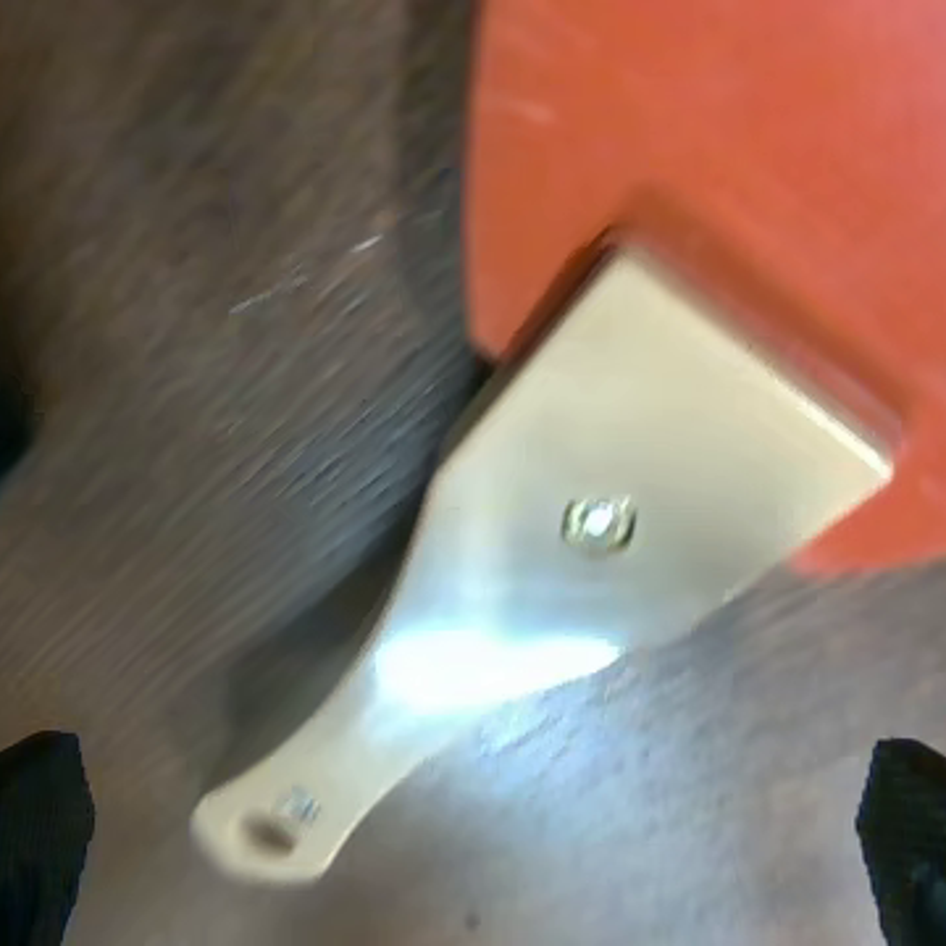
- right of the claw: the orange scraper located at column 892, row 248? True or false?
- True.
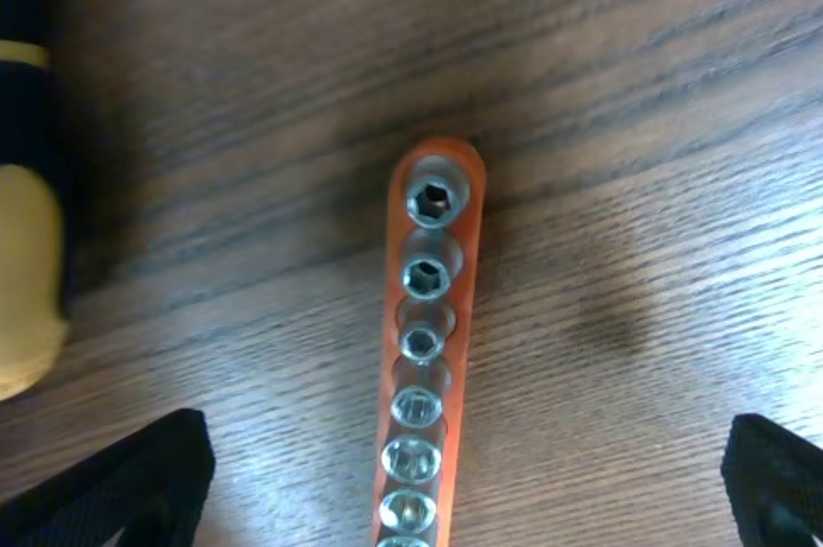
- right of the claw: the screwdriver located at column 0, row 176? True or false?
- False.
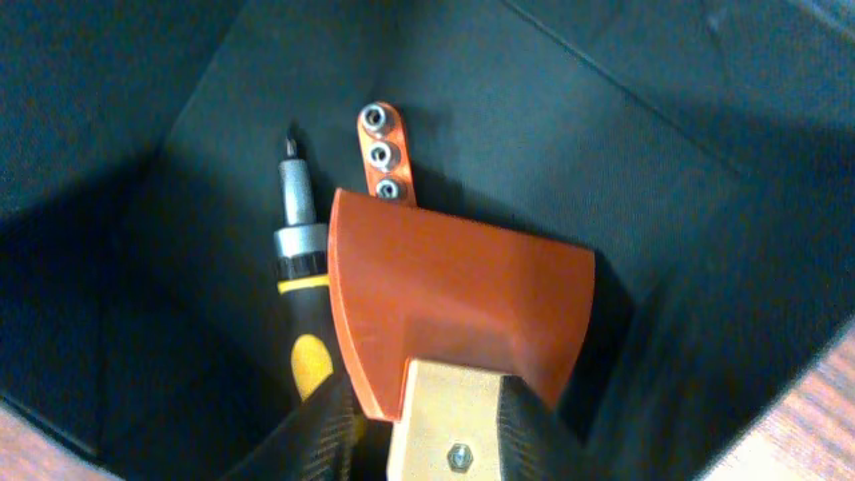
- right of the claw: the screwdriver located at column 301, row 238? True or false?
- False.
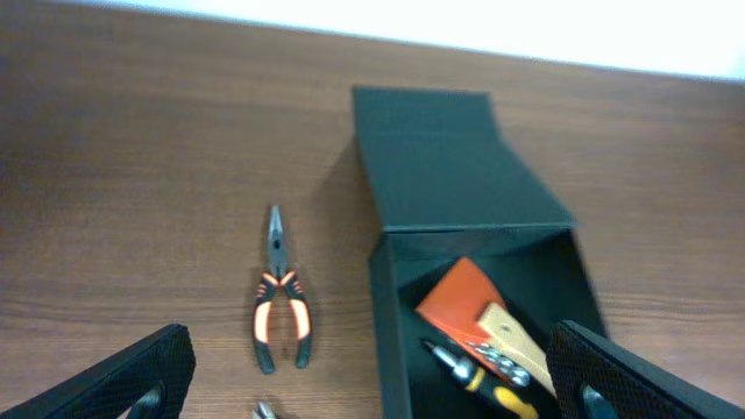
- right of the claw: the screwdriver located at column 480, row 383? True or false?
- True.
